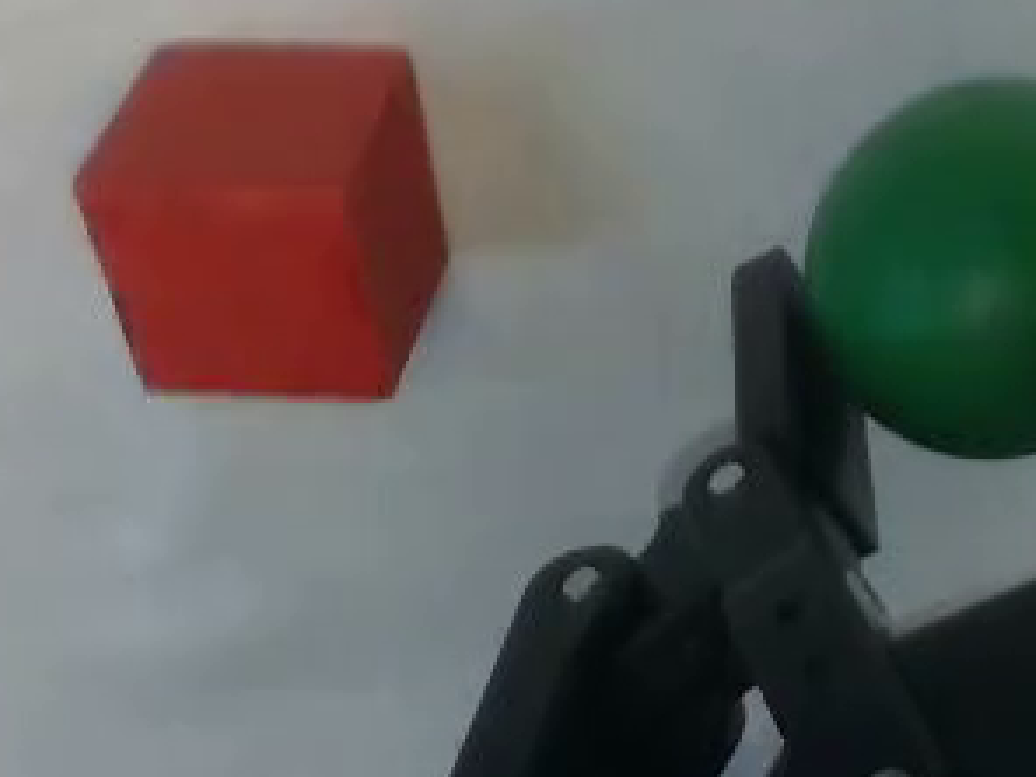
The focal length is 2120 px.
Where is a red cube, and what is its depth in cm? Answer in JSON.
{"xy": [257, 197], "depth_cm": 37.3}
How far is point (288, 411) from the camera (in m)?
0.474
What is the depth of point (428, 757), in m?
0.555
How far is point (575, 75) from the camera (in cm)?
40.3
